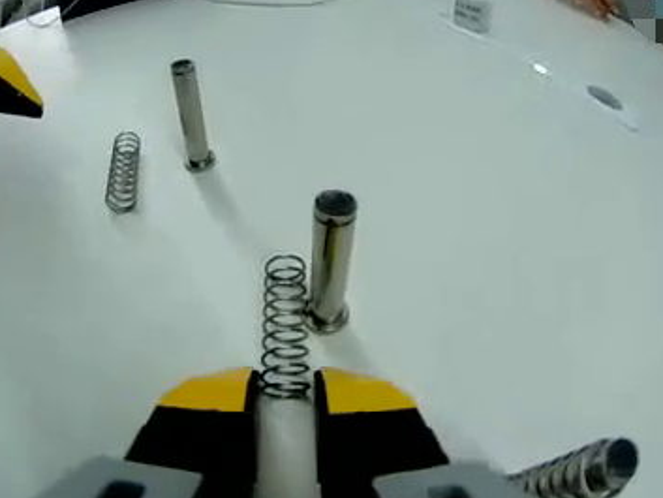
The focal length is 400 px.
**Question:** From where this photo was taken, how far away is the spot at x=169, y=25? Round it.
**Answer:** Seen from the camera, the spot at x=169, y=25 lies at a depth of 0.35m.

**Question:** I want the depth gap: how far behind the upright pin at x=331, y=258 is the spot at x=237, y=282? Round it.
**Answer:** With the upright pin at x=331, y=258 set to zero depth, the spot at x=237, y=282 sits at 0.04m.

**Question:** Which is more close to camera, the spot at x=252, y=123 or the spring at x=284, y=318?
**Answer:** Looking at the spot at x=252, y=123 and the spring at x=284, y=318, the camera sits closer to the spring at x=284, y=318.

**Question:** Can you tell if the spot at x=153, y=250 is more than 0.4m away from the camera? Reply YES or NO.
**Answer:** NO

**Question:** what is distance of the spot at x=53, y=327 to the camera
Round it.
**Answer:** As far as I can tell, the spot at x=53, y=327 is 0.13m from the camera.

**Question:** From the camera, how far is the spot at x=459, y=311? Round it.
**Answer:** The spot at x=459, y=311 has a depth from the camera of 0.15m.

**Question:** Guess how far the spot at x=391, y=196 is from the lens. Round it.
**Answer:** The spot at x=391, y=196 lies at roughly 0.19m from the camera.

